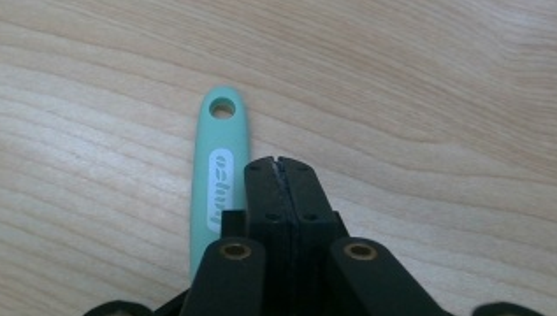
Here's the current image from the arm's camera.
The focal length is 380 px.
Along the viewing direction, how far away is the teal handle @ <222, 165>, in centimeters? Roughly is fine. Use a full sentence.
Looking through the camera, the teal handle @ <222, 165> is about 11 cm away.

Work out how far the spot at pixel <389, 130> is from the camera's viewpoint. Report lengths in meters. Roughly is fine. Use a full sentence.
Along the camera's viewing axis, the spot at pixel <389, 130> is 0.13 m out.

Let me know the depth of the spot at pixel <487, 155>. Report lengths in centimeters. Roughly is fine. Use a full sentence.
The spot at pixel <487, 155> appears at a camera distance of 13 cm.

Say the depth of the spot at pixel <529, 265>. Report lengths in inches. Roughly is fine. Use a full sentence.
The distance from the camera to the spot at pixel <529, 265> is 5 in.

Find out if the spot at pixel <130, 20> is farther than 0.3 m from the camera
No.

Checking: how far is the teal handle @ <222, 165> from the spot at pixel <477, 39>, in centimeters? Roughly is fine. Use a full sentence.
A string stretched from the teal handle @ <222, 165> to the spot at pixel <477, 39> would measure 10 cm.

